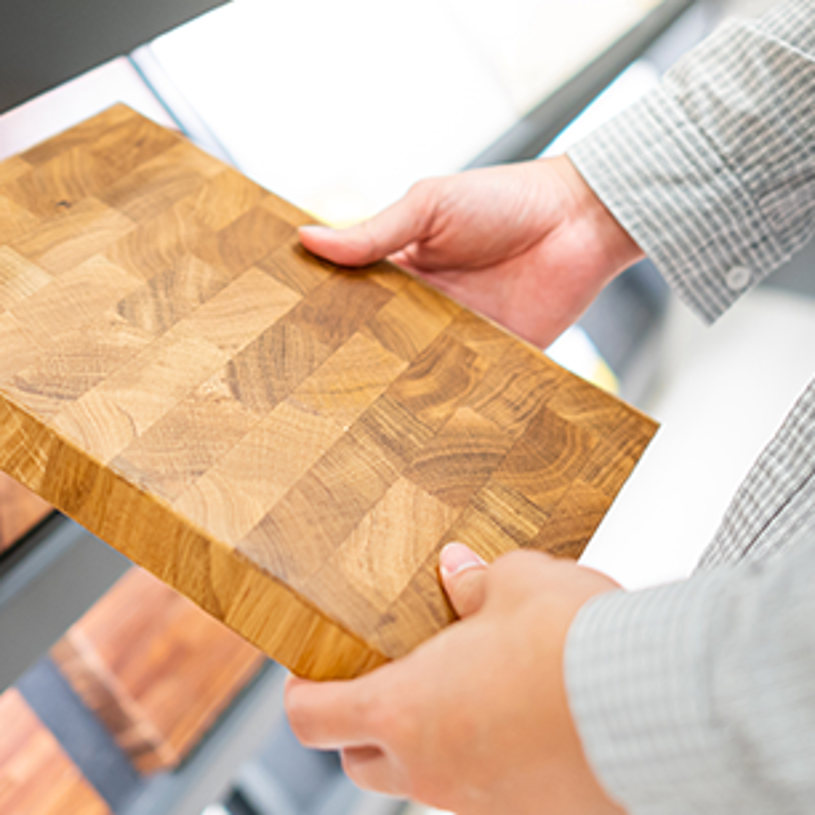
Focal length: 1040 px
* **d(the shirt cuff near column 680, row 203, the square wood block near column 227, row 387):** 27.6 cm
* **the surface at column 155, row 611 distance from the surface at column 30, row 315:** 31.7 cm
* **estimated depth of the shirt cuff near column 680, row 203:** 52.4 cm
* **camera depth of the square wood block near column 227, row 387:** 37.3 cm
* **viewer distance to the surface at column 155, row 611:** 64.6 cm
* **depth to the surface at column 363, row 315:** 42.2 cm
* **dist the surface at column 363, row 315 to the surface at column 347, row 510:** 9.9 cm
